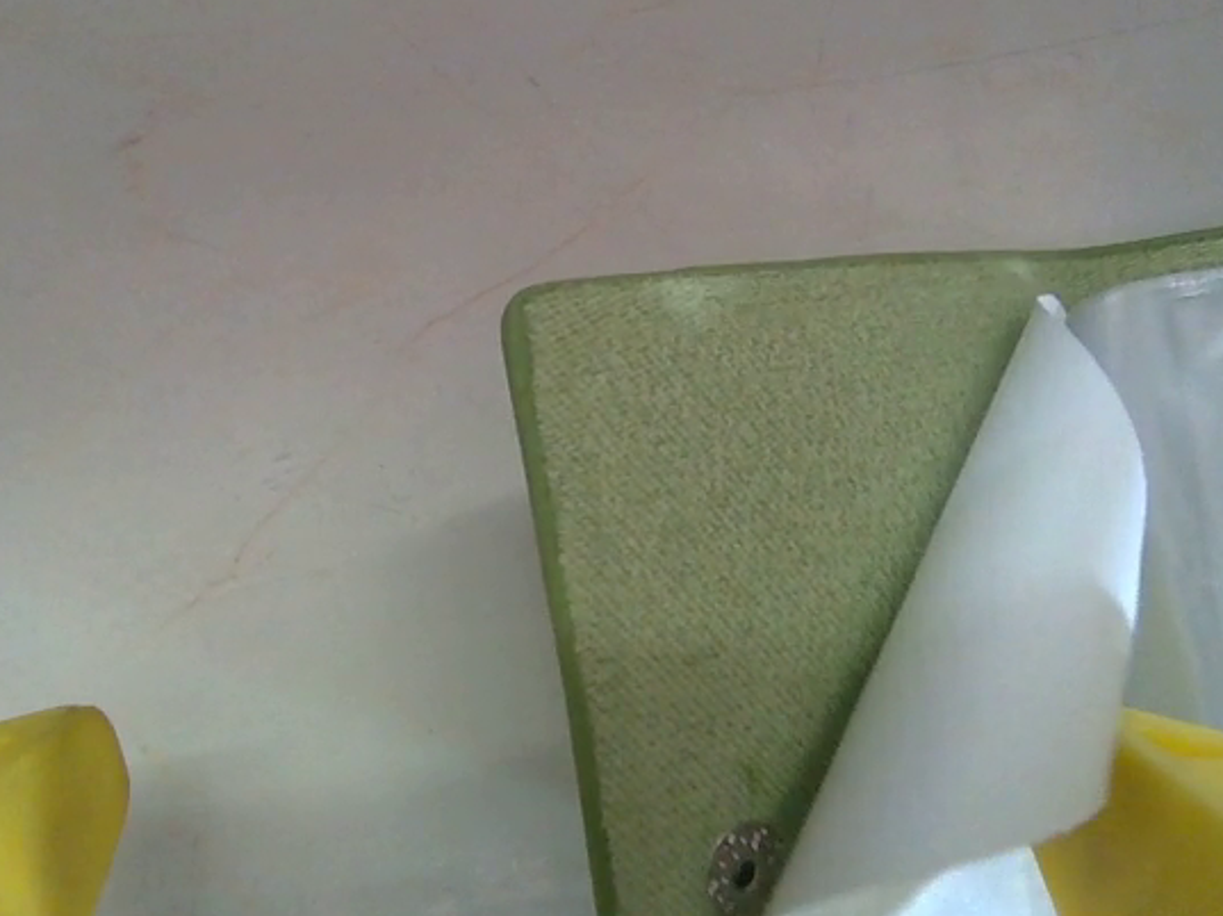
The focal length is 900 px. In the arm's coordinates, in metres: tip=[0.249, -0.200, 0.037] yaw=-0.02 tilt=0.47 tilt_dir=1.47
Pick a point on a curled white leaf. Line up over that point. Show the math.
Curled white leaf: at (985, 648)
Spot straight below the gripper: (560, 689)
Gap right in the picture ~ 0.042 m
Gap up in the picture ~ 0.012 m
Picture right, in the arm's axes = (cos(yaw), sin(yaw)) = (cos(-0.02), sin(-0.02)) = (1.000, -0.020)
Picture up, in the arm's axes = (-sin(yaw), cos(yaw)) = (0.020, 1.000)
Move = gap right * picture right + gap up * picture up = 0.042 * (1.000, -0.020) + 0.012 * (0.020, 1.000) = (0.042, 0.011) m
Goal = tip + move = (0.249, -0.200) + (0.042, 0.011) = (0.291, -0.189) m
Distance to move = sqrt(0.042**2 + 0.011**2) = 0.043 m
Lined up before moving (within 0.02 m)? 0.043 >= 0.02, so no
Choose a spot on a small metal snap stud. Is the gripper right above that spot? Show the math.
Small metal snap stud: at (741, 864)
Spot straight below the gripper: (560, 689)
Gap right in the picture ~ 0.020 m
Gap up in the picture ~ -0.016 m
Picture right, in the arm's axes = (cos(yaw), sin(yaw)) = (cos(-0.02), sin(-0.02)) = (1.000, -0.020)
Picture up, in the arm's axes = (-sin(yaw), cos(yaw)) = (0.020, 1.000)
Move = gap right * picture right + gap up * picture up = 0.020 * (1.000, -0.020) + (-0.016) * (0.020, 1.000) = (0.020, -0.016) m
Goal = tip + move = (0.249, -0.200) + (0.020, -0.016) = (0.269, -0.216) m
Distance to move = sqrt(0.020**2 + (-0.016)**2) = 0.026 m
Lined up (within 0.02 m)? 0.026 >= 0.02, so no
